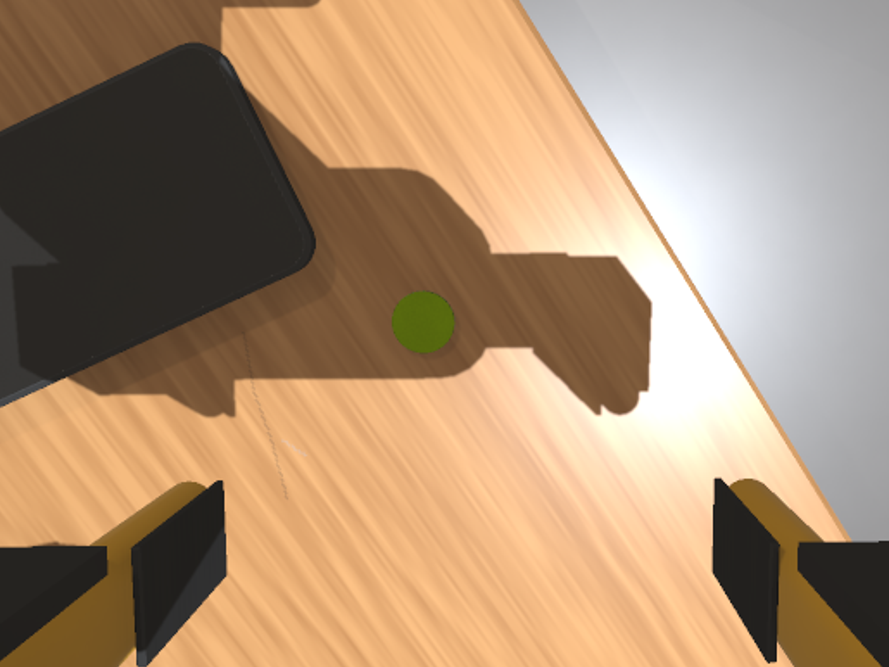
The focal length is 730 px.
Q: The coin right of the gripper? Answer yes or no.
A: No
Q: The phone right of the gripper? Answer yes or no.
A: No
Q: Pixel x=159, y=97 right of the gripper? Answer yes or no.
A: No
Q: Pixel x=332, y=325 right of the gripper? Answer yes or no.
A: No
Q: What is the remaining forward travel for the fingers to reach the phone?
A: 63 mm
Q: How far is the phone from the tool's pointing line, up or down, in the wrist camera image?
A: 67 mm up
